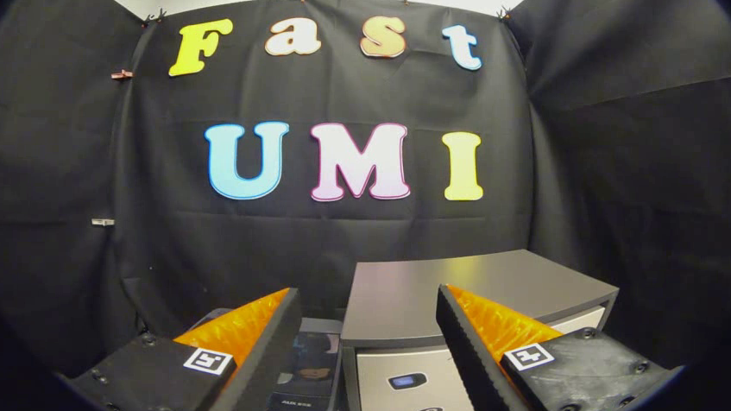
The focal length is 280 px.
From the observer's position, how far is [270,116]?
3.191ft

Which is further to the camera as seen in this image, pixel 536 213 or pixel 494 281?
pixel 536 213

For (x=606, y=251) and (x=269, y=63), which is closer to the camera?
(x=606, y=251)

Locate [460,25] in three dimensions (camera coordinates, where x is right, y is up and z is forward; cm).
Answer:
(46.5, 98.8, 104.8)

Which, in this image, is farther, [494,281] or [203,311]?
[203,311]

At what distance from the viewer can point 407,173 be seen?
40.78 inches

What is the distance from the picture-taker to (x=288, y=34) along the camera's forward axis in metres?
0.97

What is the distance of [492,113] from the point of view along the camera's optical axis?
1037mm

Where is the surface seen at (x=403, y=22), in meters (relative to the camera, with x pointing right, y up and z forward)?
(0.173, 0.951, 1.030)

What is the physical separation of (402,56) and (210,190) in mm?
994

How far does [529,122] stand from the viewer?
1000 mm

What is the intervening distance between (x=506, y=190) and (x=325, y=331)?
878 millimetres

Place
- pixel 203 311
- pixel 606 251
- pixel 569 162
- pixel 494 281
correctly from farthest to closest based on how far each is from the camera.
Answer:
1. pixel 203 311
2. pixel 569 162
3. pixel 606 251
4. pixel 494 281

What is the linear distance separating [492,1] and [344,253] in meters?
1.68

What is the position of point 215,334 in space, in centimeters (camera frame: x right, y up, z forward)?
(-6.1, -6.3, 9.4)

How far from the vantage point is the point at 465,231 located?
1043 millimetres

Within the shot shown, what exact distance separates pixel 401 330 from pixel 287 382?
334 millimetres

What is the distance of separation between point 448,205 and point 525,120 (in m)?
0.54

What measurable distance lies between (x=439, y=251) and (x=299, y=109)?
0.82 m

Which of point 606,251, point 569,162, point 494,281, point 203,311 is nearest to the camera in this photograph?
point 494,281

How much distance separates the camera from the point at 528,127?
39.42 inches

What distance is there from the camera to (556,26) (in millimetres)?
675

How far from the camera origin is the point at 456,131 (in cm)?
104.6
